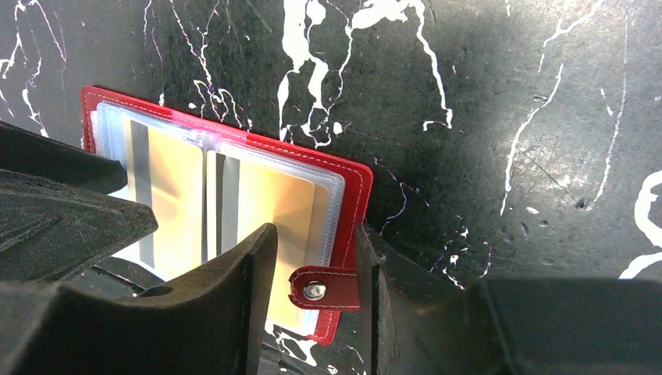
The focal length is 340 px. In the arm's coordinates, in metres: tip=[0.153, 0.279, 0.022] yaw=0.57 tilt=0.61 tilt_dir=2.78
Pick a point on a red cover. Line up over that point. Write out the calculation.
Red cover: pixel (357, 173)
Where the gripper would land: (315, 228)
Gap right in the picture ≈ 0.016 m
Gap up in the picture ≈ 0.027 m
Picture right, in the arm's axes = (cos(yaw), sin(yaw)) = (cos(0.57), sin(0.57)) = (0.842, 0.540)
Picture up, in the arm's axes = (-sin(yaw), cos(yaw)) = (-0.540, 0.842)
Move = gap right × picture right + gap up × picture up = 0.016 × (0.842, 0.540) + 0.027 × (-0.540, 0.842) = (-0.001, 0.031) m
Goal = tip + move = (0.153, 0.279) + (-0.001, 0.031) = (0.152, 0.310) m
Length of the move = √((-0.001)² + 0.031²) = 0.031 m
Lined up already (within 0.02 m)? 0.031 ≥ 0.02, so no
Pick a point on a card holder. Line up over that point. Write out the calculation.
Card holder: pixel (222, 179)
Where the gripper would land: (315, 228)
Gap right in the picture ≈ -0.049 m
Gap up in the picture ≈ 0.017 m
Picture right, in the arm's axes = (cos(yaw), sin(yaw)) = (cos(0.57), sin(0.57)) = (0.842, 0.540)
Picture up, in the arm's axes = (-sin(yaw), cos(yaw)) = (-0.540, 0.842)
Move = gap right × picture right + gap up × picture up = -0.049 × (0.842, 0.540) + 0.017 × (-0.540, 0.842) = (-0.050, -0.012) m
Goal = tip + move = (0.153, 0.279) + (-0.050, -0.012) = (0.103, 0.267) m
Length of the move = √((-0.050)² + (-0.012)²) = 0.051 m
Lined up already (within 0.02 m)? 0.051 ≥ 0.02, so no
